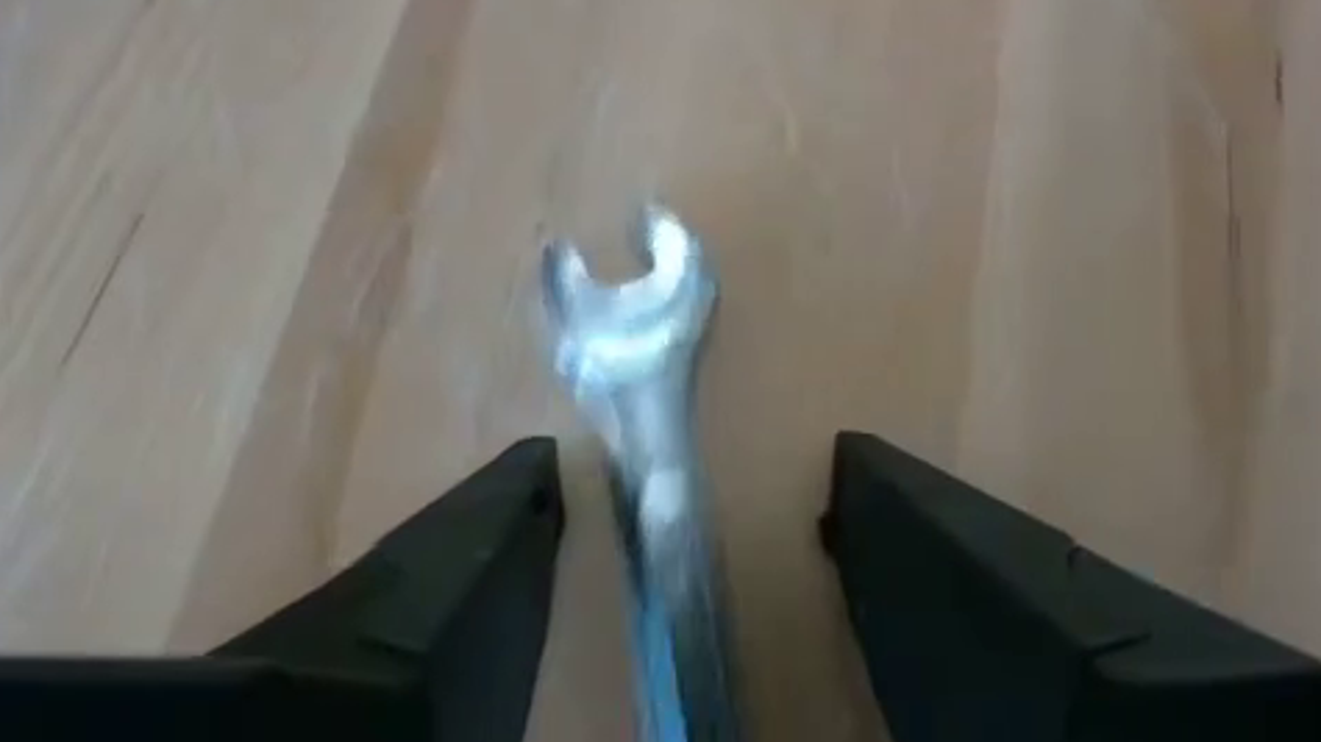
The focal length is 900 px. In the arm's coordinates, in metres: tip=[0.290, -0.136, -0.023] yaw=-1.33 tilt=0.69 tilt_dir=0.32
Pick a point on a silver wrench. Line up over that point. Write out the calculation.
Silver wrench: pixel (649, 368)
Spot straight below the gripper: (709, 475)
Gap right in the image ≈ -0.006 m
Gap up in the image ≈ 0.009 m
Image right, in the arm's axes = (cos(yaw), sin(yaw)) = (cos(-1.33), sin(-1.33)) = (0.238, -0.971)
Image up, in the arm's axes = (-sin(yaw), cos(yaw)) = (0.971, 0.238)
Move = gap right × image right + gap up × image up = -0.006 × (0.238, -0.971) + 0.009 × (0.971, 0.238) = (0.007, 0.008) m
New position = tip + move = (0.290, -0.136) + (0.007, 0.008) = (0.297, -0.128) m
Length of the move = √(0.007² + 0.008²) = 0.011 m
Lined up to begin with (within 0.02 m)? 0.011 < 0.02, so yes
